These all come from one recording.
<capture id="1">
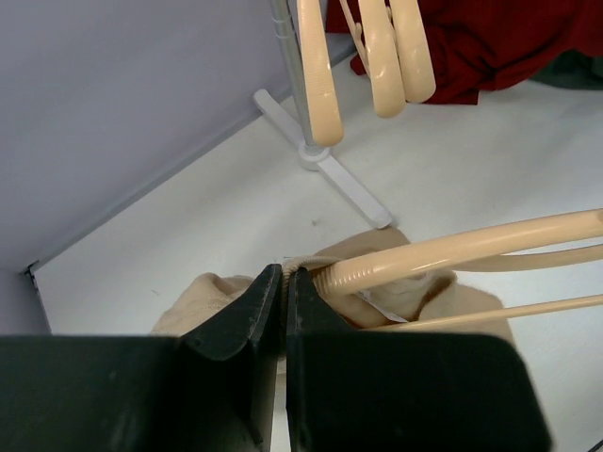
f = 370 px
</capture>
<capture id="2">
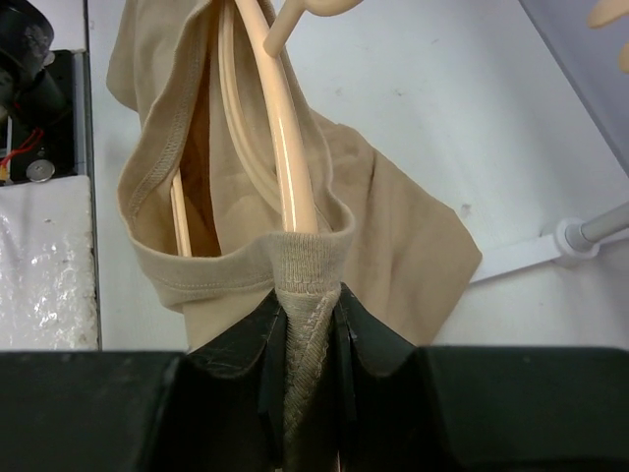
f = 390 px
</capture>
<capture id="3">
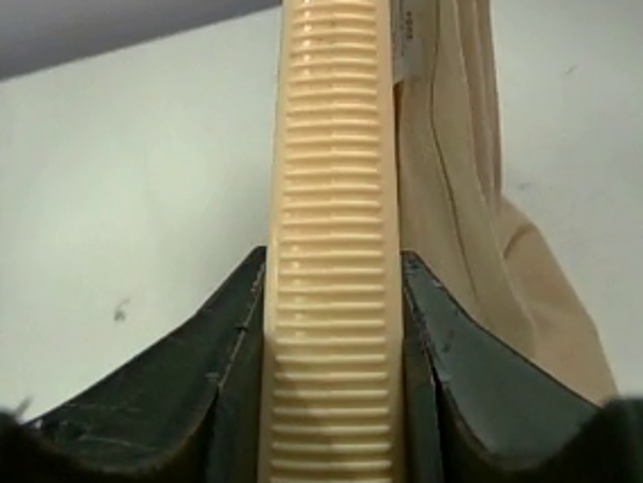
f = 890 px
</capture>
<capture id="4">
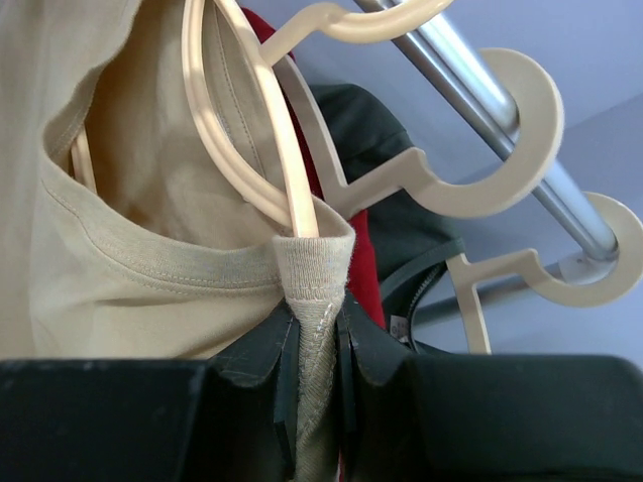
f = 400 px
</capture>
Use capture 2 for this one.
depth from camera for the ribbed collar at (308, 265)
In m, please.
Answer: 0.111 meters.
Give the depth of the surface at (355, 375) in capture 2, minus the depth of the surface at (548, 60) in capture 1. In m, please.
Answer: -0.456 meters.
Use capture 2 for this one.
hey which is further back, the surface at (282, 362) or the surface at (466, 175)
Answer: The surface at (466, 175).
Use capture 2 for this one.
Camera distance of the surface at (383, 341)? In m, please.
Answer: 0.086 meters.
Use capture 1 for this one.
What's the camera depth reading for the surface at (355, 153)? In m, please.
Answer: 0.645 meters.
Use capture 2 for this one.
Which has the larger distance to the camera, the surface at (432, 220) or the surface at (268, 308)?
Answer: The surface at (432, 220).
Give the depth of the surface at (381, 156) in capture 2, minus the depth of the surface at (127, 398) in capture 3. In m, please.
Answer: 0.400 meters.
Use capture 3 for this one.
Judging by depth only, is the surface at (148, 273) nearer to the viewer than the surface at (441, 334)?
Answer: No.
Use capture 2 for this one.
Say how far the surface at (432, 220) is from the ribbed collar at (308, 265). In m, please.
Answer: 0.383 meters.
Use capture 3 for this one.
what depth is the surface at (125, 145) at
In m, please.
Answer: 0.666 meters.
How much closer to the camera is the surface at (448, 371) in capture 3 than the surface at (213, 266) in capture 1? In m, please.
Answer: 0.525 meters.
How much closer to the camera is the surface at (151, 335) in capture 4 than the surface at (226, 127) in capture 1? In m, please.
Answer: 0.564 meters.
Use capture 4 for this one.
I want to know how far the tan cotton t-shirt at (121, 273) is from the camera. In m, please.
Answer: 0.162 meters.
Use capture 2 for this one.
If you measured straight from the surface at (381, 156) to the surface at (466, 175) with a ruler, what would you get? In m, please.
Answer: 0.121 meters.
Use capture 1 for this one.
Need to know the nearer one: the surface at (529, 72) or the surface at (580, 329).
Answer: The surface at (580, 329).
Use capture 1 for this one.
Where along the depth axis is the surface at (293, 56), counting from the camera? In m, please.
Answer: 0.451 meters.
